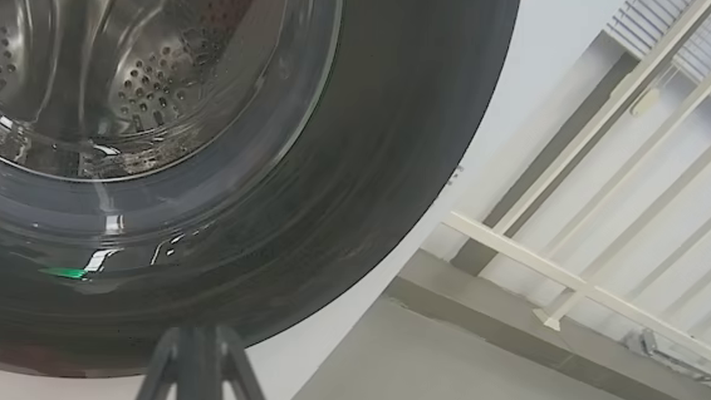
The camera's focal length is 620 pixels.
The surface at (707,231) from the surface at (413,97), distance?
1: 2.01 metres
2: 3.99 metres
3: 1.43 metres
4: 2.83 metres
1: 2.01 metres
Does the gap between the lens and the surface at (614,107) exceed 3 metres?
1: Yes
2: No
2: No
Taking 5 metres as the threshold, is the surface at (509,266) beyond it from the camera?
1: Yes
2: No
2: No
